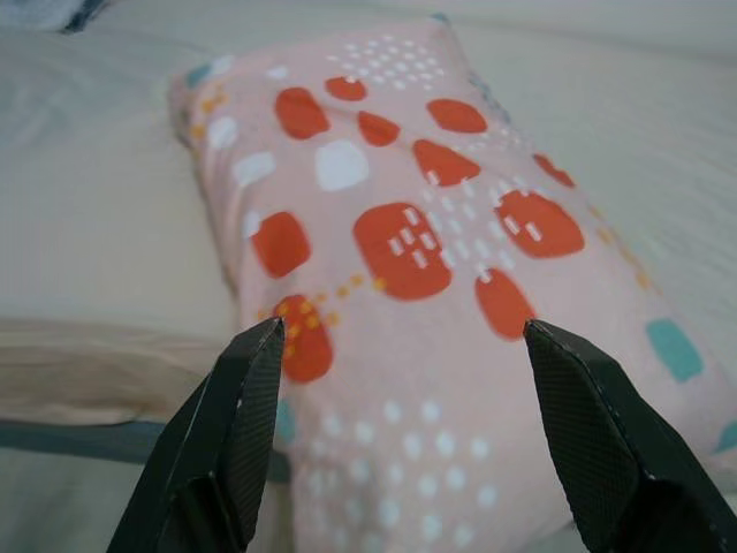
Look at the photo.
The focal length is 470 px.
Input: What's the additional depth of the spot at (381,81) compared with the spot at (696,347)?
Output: 14.3 cm
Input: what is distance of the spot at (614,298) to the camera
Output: 35.0 cm
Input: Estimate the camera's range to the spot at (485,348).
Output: 32.3 cm
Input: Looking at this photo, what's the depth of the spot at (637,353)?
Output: 33.2 cm
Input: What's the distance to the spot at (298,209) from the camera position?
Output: 39.5 cm
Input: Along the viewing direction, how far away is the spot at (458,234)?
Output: 37.2 cm
